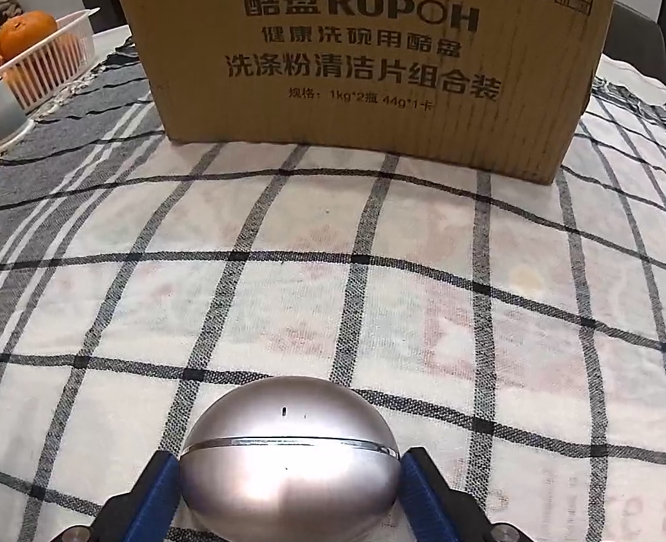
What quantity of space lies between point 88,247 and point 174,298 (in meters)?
0.069

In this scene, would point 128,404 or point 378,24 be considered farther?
point 378,24

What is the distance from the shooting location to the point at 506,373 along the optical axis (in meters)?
0.134

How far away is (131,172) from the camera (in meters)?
0.217

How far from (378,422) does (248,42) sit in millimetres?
177

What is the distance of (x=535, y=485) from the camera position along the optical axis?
0.108 metres

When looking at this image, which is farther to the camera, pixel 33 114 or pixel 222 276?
pixel 33 114

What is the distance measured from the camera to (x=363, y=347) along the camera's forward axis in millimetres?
141

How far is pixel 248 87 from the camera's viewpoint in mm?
193

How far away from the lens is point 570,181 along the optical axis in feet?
0.688

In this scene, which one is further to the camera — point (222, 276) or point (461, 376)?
point (222, 276)

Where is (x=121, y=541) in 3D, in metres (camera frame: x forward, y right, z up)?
(0.060, -0.044, -0.055)

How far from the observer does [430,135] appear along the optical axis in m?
0.200

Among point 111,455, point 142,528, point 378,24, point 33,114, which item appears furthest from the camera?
point 33,114

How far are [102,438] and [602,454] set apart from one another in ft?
0.616

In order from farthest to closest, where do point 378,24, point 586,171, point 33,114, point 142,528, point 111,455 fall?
point 33,114, point 586,171, point 378,24, point 111,455, point 142,528

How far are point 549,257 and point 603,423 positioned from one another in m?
0.080

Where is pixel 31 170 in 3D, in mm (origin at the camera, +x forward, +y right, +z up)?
(241, -229, 94)

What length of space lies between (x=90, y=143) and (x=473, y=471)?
1.016 ft

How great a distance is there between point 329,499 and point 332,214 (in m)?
0.128

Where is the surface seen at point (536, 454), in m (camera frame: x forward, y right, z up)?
(0.115, 0.073, -0.059)

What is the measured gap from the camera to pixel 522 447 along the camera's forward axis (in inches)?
4.58

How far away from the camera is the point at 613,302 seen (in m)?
0.156
